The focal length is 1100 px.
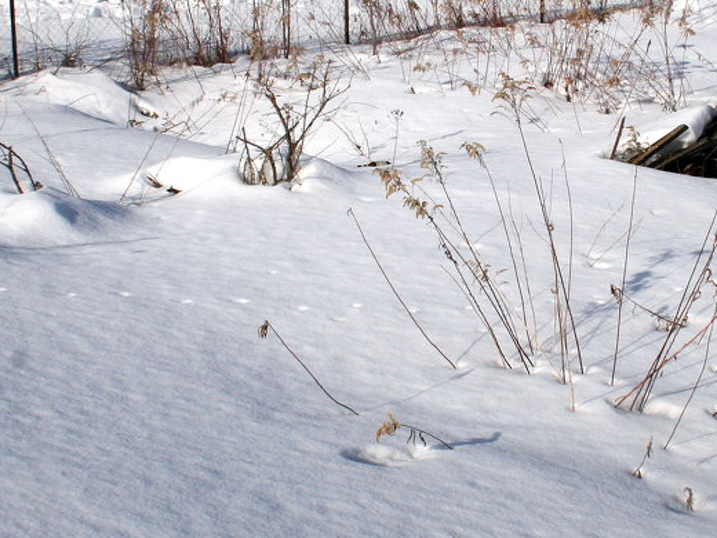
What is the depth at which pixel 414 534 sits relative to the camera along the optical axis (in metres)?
2.28

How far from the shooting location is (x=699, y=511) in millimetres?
2501

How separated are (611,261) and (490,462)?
6.23 feet

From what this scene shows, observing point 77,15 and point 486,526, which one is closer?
point 486,526

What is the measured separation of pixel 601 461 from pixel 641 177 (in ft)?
9.92

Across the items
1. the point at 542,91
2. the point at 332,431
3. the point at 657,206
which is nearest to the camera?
the point at 332,431

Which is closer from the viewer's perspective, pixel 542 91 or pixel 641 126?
pixel 641 126

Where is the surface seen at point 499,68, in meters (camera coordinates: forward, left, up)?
(8.59, -1.13, 1.60)

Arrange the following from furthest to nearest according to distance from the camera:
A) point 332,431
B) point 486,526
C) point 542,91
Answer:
point 542,91
point 332,431
point 486,526

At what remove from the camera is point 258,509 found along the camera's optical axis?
2.34 metres

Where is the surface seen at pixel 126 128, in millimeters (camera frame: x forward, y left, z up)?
(6982, 1439, 880)

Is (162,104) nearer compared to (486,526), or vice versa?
(486,526)

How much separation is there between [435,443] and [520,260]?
172 cm

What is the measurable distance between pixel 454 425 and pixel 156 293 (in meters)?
1.36

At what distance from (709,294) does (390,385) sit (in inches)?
58.5

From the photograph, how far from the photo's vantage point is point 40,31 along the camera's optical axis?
1283cm

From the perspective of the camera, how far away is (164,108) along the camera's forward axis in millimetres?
8181

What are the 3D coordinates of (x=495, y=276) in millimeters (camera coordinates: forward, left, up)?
(4138, -522, -28)

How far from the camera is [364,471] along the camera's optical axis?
8.46 feet

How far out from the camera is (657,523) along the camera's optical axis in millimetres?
2408

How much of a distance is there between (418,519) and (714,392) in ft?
4.23

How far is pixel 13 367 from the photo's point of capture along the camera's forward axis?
3.10 metres

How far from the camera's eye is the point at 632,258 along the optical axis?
4.37 metres
